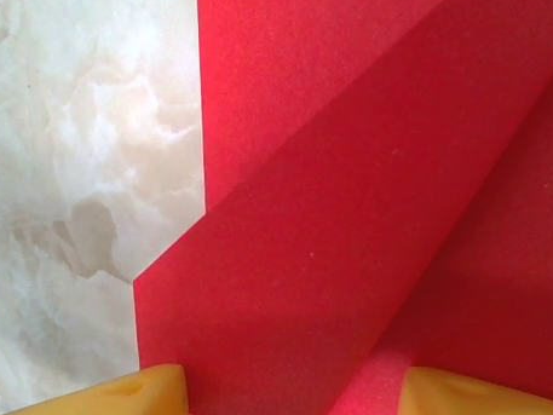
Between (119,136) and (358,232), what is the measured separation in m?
0.079

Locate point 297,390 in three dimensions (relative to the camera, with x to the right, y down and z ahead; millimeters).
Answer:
(4, 38, 99)

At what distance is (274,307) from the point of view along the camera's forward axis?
9.6 centimetres

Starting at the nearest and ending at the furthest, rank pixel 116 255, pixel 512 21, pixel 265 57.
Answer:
1. pixel 512 21
2. pixel 265 57
3. pixel 116 255

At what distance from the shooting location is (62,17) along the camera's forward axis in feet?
0.454

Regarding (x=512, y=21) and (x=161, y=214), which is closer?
(x=512, y=21)

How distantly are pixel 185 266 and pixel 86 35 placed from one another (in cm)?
7.5

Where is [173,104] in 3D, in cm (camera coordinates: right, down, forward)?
(-2.5, -2.5, 11.7)

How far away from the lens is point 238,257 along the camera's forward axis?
0.318ft

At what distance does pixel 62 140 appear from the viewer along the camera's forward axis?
153 mm

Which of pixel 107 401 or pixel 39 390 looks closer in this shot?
pixel 107 401

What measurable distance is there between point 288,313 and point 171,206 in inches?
1.90

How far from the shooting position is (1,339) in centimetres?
22.8

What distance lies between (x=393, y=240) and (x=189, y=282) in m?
0.045

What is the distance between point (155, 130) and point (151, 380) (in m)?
0.065

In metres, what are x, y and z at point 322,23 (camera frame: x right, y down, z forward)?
(0.008, -0.033, 0.084)

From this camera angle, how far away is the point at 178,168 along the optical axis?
0.121 m

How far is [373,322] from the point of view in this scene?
0.291ft

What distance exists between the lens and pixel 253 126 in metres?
0.099

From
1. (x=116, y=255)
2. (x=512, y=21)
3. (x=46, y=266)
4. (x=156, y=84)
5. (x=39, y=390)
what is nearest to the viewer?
(x=512, y=21)

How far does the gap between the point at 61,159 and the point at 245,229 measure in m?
0.089

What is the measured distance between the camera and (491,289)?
75 mm

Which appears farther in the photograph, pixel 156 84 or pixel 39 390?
pixel 39 390
